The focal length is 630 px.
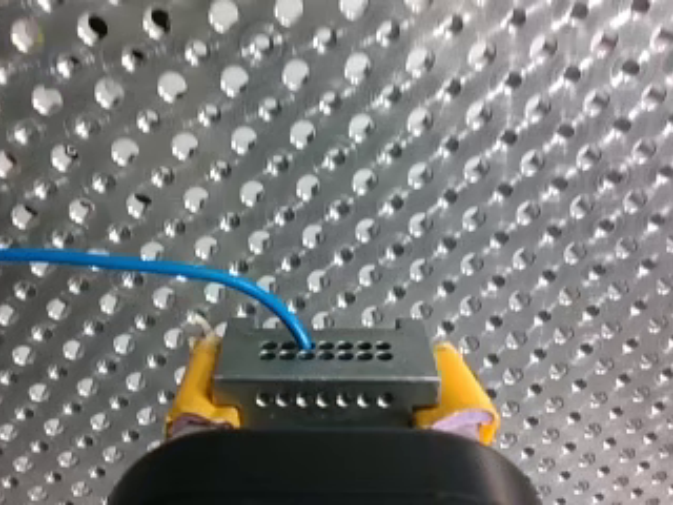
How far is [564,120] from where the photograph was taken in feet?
0.731

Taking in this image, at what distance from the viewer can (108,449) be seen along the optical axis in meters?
0.281

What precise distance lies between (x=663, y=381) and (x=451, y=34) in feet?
0.617

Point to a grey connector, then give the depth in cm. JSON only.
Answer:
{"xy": [322, 356], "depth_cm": 13.3}

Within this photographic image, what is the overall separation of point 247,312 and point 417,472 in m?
0.171

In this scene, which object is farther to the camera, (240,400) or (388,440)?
(240,400)

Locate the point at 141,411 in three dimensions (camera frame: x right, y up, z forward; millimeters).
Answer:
(-85, -69, 272)

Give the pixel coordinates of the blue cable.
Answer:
(80, 259)

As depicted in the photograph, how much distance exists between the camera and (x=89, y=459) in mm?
281

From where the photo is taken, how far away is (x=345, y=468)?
0.088 metres

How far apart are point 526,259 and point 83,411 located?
0.639 feet

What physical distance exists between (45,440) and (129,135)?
149mm

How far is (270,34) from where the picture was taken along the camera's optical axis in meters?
0.200

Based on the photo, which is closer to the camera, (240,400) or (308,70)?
(240,400)

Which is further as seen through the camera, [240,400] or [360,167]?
[360,167]

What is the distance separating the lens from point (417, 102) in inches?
8.45

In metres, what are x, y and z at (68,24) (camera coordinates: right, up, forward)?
(-0.081, 0.069, 0.193)

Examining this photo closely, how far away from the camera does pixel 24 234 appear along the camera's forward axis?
225 millimetres

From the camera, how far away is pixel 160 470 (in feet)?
0.284
